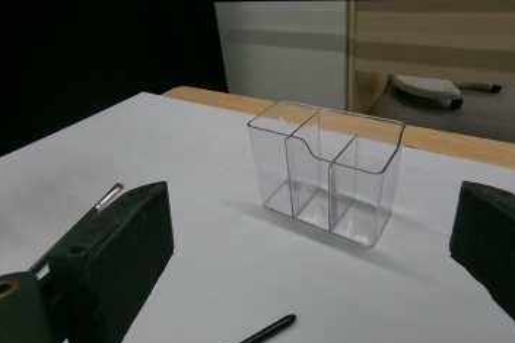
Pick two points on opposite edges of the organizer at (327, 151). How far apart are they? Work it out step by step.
Real size ≈ 11.3 cm
Edges: (309, 224), (330, 109)
Size in the image = √((330 - 309)² + (224 - 109)²) = 117 px
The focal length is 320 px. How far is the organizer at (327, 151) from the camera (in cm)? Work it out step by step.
Distance = focal length · real size / size in the image = 320 · 11.3 / 117 = 30.9 cm
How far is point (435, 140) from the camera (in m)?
0.45
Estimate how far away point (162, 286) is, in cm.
27.6
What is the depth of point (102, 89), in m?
1.36
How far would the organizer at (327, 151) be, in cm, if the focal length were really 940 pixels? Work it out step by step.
Distance = focal length · real size / size in the image = 940 · 11.3 / 117 = 90.8 cm
